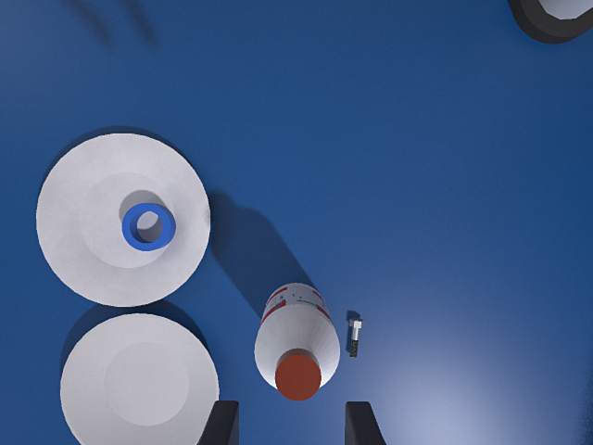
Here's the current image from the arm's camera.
Relative to where the jaws point in the wrist view, the roll of tape near (132, 226) is 39 millimeters up.
Along the gripper's pointing direction, the roll of tape near (132, 226) lies ahead of the fingertips by 292 millimeters.
To point straight at the plate near (99, 209), the robot's hand shifts in its camera picture up.
Depth-wise, along the approach, the bottle near (296, 342) lies in front of the fingers by 164 millimeters.
